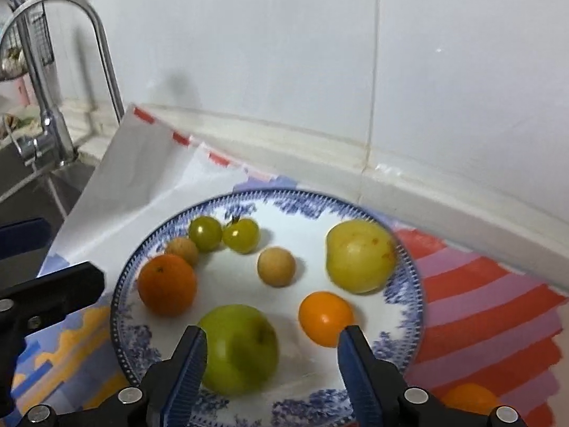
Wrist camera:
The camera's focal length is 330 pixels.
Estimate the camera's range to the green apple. 5.9 in
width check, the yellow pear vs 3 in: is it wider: no
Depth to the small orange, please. 7.1 in
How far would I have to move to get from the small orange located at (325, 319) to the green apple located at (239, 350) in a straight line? 2.2 in
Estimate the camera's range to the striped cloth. 7.8 in
